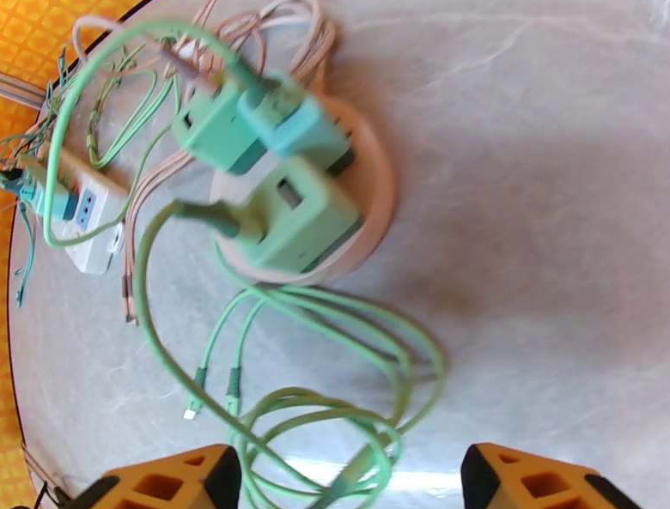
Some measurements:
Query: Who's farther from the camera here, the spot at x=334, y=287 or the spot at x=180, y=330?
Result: the spot at x=180, y=330
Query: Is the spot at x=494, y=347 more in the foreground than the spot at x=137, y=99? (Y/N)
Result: Y
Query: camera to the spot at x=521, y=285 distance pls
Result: 15.7 centimetres
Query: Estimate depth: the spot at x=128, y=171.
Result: 28.6 centimetres
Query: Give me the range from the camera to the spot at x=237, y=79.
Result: 12.6 centimetres
